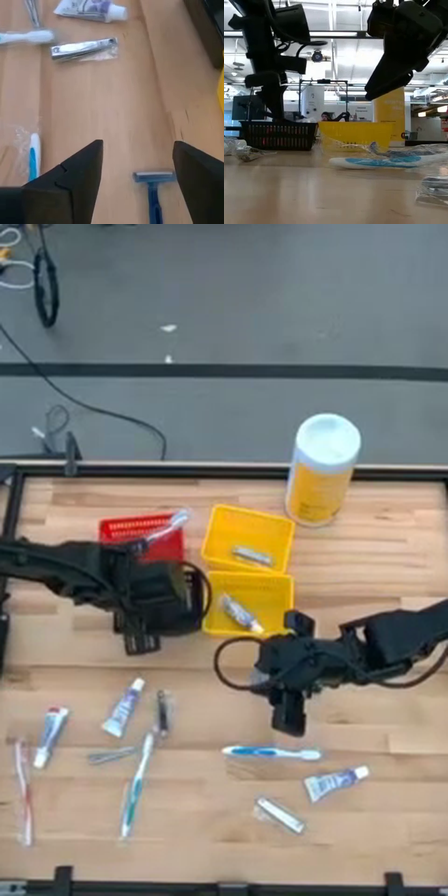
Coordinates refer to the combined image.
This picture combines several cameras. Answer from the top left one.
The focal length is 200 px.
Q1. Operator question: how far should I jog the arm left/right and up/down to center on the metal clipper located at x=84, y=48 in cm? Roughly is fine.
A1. left: 6 centimetres, up: 4 centimetres

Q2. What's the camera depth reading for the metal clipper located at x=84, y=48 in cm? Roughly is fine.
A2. around 24 centimetres

